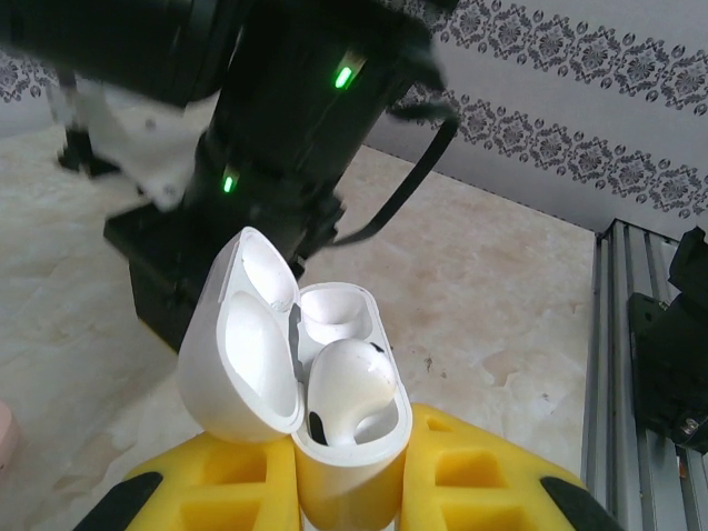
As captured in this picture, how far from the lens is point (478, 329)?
0.414 metres

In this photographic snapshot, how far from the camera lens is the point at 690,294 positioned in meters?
0.372

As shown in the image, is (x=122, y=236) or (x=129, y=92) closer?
(x=129, y=92)

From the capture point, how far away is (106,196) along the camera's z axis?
0.473m

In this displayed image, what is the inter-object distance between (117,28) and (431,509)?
13.2 centimetres

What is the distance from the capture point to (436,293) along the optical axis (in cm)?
44.6

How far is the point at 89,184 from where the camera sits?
1.584 ft

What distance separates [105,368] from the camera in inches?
12.00

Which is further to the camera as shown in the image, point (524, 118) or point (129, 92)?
point (524, 118)

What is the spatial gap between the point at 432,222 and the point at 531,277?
0.450ft

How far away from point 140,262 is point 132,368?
0.173 meters

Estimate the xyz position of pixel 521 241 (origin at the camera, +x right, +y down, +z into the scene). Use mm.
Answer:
(217, -31, 568)

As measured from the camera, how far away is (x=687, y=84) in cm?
56.6

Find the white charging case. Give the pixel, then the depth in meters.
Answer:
(352, 443), 0.074 meters

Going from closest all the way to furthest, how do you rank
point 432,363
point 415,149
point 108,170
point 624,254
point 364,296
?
point 364,296
point 108,170
point 432,363
point 624,254
point 415,149

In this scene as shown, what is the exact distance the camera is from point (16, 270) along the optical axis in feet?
1.184

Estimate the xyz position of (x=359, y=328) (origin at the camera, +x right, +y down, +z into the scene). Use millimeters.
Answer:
(1, 15, 104)

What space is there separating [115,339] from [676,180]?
0.723m
